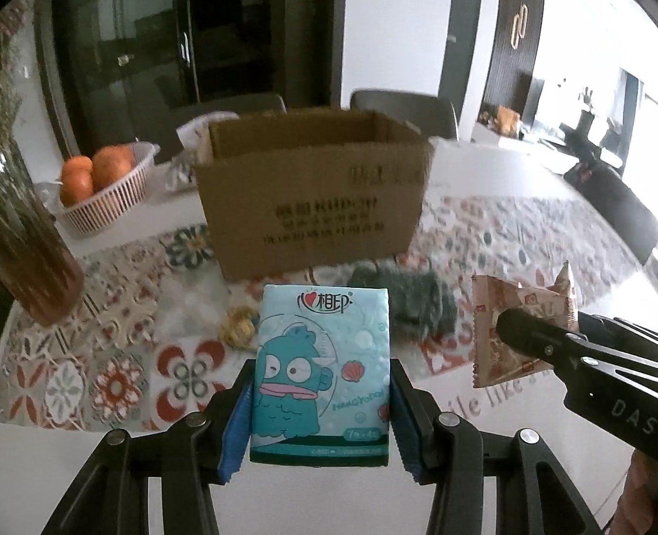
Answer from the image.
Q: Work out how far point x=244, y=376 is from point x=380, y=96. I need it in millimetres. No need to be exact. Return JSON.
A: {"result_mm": 805}
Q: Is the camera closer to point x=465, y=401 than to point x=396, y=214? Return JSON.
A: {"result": true}
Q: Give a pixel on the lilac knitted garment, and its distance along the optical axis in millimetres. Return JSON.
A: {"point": null, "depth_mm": null}
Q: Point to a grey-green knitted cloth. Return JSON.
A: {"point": [399, 293]}
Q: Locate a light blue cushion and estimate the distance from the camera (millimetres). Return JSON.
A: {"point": null, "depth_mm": null}
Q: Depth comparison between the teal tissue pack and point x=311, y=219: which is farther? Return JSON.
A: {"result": "point x=311, y=219"}
